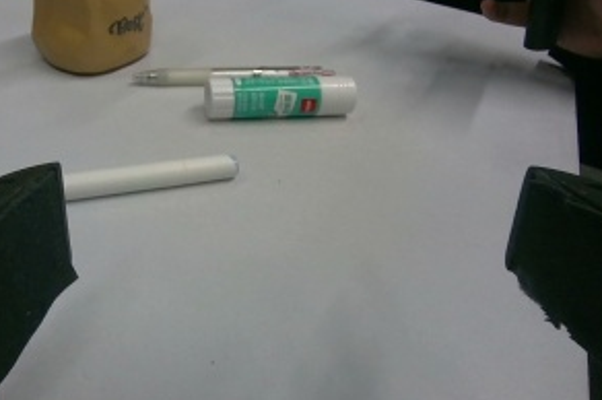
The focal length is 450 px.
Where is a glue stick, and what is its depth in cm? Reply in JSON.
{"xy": [240, 95], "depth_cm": 27.2}
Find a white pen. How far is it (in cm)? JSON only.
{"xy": [163, 75], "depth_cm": 31.0}
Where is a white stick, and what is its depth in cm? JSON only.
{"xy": [91, 184], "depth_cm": 20.9}
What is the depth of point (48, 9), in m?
0.291
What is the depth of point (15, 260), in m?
0.070
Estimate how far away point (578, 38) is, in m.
0.357
